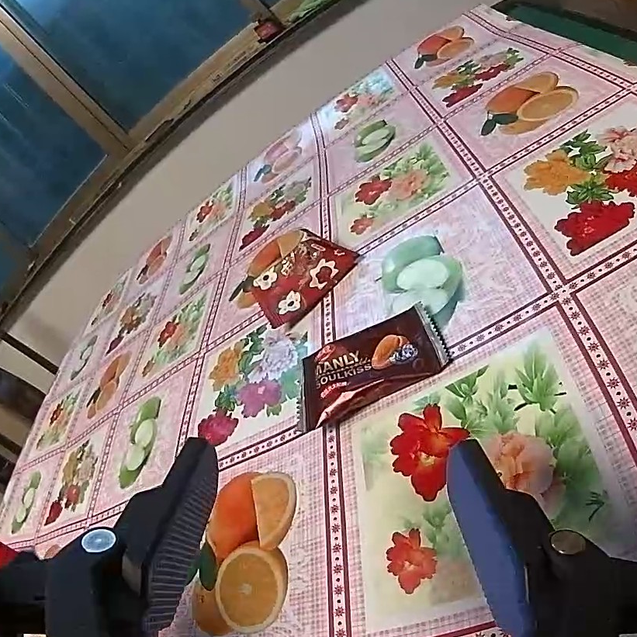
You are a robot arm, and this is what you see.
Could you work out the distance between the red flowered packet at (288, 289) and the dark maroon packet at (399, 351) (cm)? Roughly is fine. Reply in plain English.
Going straight from the red flowered packet at (288, 289) to the dark maroon packet at (399, 351) covers 12 centimetres.
